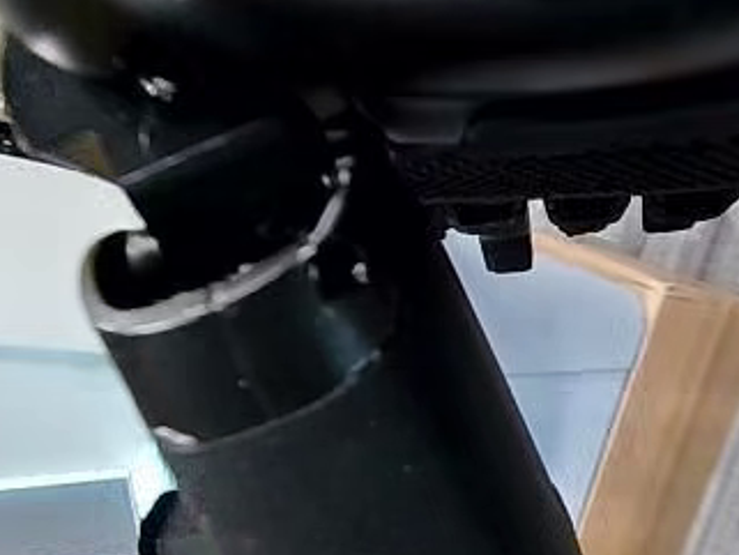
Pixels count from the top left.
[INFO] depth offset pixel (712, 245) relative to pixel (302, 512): 0.707 metres
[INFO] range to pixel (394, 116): 0.065 metres
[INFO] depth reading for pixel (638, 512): 0.674 metres
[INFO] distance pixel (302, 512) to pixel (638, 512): 0.710 metres
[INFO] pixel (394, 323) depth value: 0.065 metres
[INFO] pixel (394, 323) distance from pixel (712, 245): 0.816 metres
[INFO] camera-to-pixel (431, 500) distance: 0.067 metres
